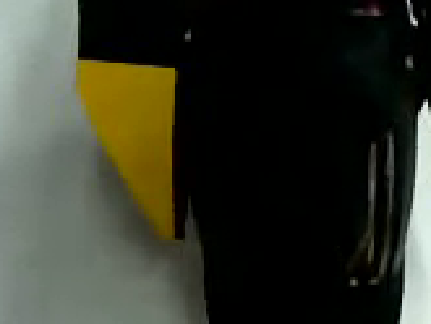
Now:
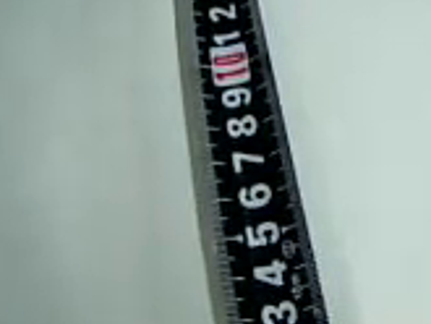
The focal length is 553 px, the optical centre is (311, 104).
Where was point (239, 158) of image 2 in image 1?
out of view
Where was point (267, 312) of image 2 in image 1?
out of view
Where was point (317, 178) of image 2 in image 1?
out of view
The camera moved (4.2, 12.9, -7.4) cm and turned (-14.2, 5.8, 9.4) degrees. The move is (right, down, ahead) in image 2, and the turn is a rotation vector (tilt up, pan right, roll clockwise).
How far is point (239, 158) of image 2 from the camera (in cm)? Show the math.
Same point in image 1: out of view, so can't triangulate
Estimated depth ≈ 14.1 cm
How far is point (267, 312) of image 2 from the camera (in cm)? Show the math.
Same point in image 1: out of view, so can't triangulate
Estimated depth ≈ 12.0 cm
